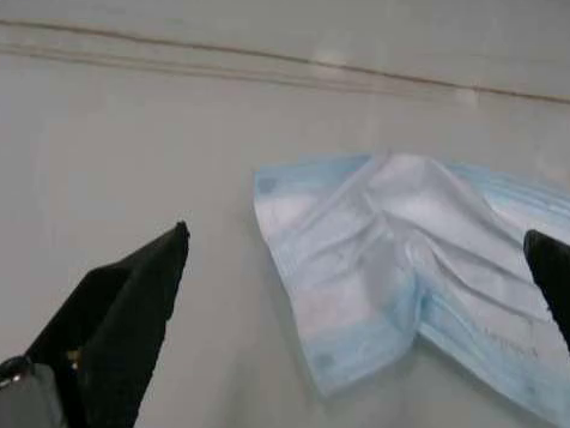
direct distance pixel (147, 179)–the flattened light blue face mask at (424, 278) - 136 mm
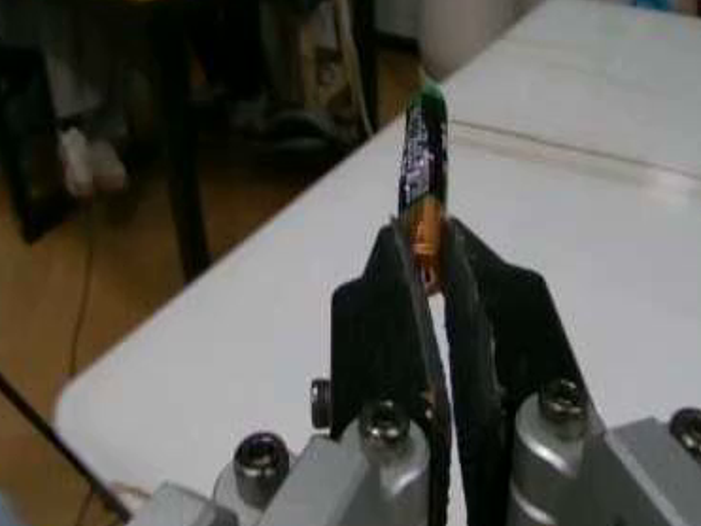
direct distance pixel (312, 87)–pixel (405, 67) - 670 mm
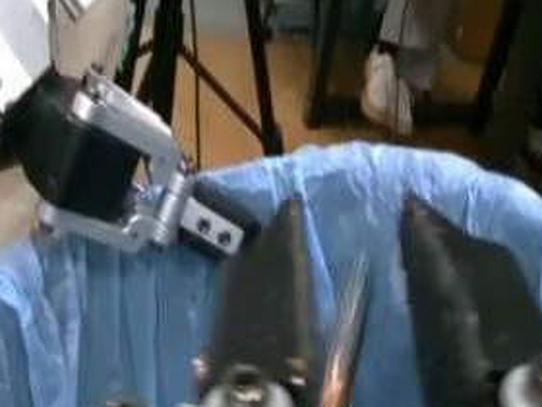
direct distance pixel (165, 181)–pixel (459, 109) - 2229 mm
